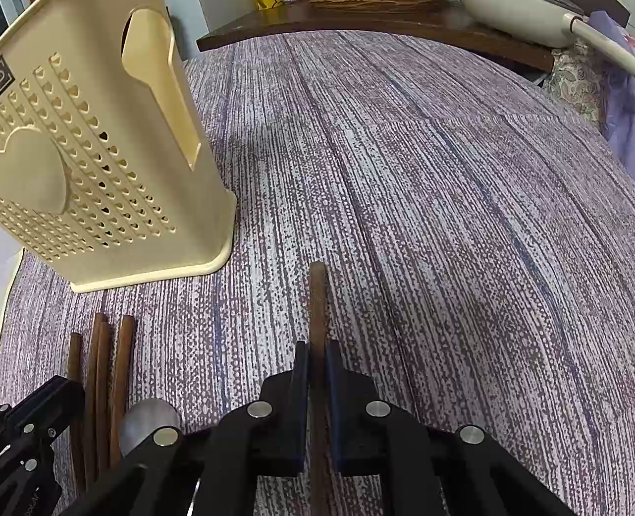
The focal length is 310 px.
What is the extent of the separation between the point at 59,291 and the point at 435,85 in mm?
383

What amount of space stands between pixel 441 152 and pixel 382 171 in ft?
0.163

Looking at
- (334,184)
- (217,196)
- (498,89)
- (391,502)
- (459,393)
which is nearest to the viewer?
(391,502)

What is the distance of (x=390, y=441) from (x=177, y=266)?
0.464ft

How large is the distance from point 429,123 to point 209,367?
22.6cm

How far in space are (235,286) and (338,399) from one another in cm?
9.3

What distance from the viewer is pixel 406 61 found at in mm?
295

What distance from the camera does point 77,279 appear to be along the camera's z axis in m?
0.159

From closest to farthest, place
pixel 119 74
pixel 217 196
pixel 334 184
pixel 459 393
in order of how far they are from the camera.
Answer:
pixel 119 74 → pixel 459 393 → pixel 217 196 → pixel 334 184

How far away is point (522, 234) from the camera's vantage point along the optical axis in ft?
0.487

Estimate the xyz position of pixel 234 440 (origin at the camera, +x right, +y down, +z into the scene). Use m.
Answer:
(-0.019, 0.042, 0.060)

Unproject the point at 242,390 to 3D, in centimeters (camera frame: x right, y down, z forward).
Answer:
(-3.3, 5.8, 12.3)

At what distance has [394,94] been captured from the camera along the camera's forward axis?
0.247 meters

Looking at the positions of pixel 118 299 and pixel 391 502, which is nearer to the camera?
pixel 391 502

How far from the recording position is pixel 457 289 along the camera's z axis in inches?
5.38

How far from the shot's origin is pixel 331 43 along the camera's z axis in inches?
14.01

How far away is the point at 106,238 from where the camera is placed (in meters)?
0.129

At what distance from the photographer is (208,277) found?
0.159 meters

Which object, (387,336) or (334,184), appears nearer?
(387,336)

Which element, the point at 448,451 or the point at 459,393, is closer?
the point at 448,451

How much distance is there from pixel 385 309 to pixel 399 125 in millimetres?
151

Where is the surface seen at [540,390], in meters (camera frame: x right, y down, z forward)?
(0.102, 0.059, 0.102)

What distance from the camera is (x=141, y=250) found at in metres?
0.142
